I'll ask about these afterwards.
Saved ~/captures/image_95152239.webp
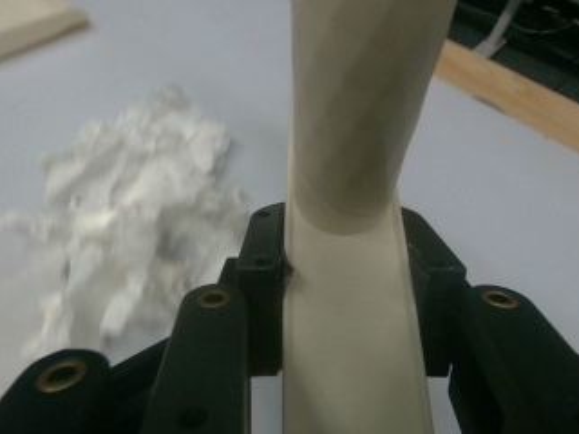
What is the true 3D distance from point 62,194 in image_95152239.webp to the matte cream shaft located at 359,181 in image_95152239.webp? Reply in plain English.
A string stretched from point 62,194 in image_95152239.webp to the matte cream shaft located at 359,181 in image_95152239.webp would measure 0.146 m.
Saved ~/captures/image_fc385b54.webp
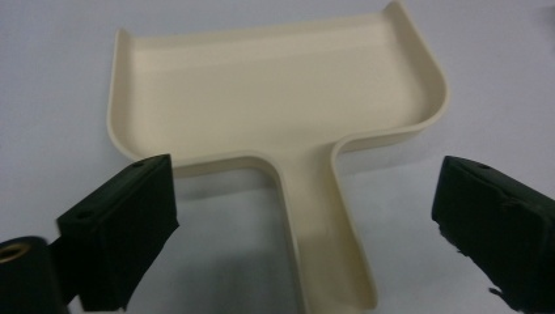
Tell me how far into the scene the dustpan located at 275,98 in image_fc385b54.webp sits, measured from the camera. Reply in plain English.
From where the picture was taken, the dustpan located at 275,98 in image_fc385b54.webp is about 0.162 m away.
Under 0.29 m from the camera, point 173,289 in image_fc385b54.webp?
yes
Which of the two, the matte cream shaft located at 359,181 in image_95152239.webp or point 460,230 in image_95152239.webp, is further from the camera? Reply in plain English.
Measured from the camera, the farther of the matte cream shaft located at 359,181 in image_95152239.webp and point 460,230 in image_95152239.webp is point 460,230 in image_95152239.webp.
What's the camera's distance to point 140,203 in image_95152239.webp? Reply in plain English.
Point 140,203 in image_95152239.webp appears at a camera distance of 0.177 m.
